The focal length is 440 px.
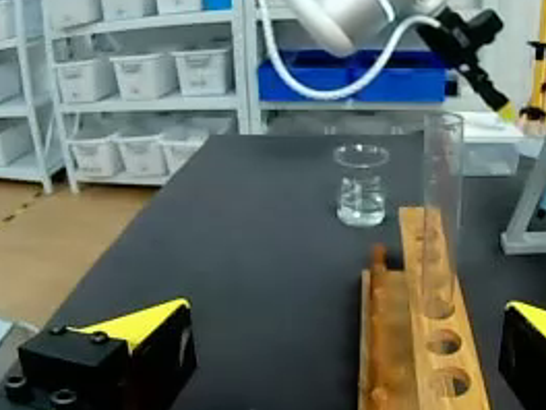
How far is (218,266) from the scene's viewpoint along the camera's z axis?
0.466 metres

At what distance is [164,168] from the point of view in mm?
2257

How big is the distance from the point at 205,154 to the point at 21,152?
2.645m

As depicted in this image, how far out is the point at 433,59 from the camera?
199.3 centimetres

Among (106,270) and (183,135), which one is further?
(183,135)

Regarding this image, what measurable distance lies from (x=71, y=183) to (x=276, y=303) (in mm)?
2411

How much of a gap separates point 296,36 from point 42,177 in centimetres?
179.1

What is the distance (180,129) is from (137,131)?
261mm

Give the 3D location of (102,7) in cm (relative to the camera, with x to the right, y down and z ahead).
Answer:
(-94.7, -100.0, 202.8)

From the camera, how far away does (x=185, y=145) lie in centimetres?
213.9

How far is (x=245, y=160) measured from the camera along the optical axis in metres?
0.731

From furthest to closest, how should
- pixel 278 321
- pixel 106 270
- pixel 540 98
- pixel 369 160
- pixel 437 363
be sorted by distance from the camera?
pixel 540 98 → pixel 369 160 → pixel 106 270 → pixel 278 321 → pixel 437 363

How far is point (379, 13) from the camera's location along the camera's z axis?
426 mm

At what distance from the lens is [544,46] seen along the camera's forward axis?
148.7 centimetres

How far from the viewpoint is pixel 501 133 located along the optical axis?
22.61 inches

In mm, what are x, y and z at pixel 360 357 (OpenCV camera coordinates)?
(64, 119, 319)

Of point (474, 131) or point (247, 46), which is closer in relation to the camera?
point (474, 131)

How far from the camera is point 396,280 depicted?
14.82 inches

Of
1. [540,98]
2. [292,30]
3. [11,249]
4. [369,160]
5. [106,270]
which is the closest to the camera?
[106,270]

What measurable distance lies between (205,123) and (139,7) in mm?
730

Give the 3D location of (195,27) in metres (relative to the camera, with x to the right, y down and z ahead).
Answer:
(-0.483, -1.014, 2.389)

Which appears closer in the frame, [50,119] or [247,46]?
[247,46]

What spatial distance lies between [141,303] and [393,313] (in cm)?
24.2
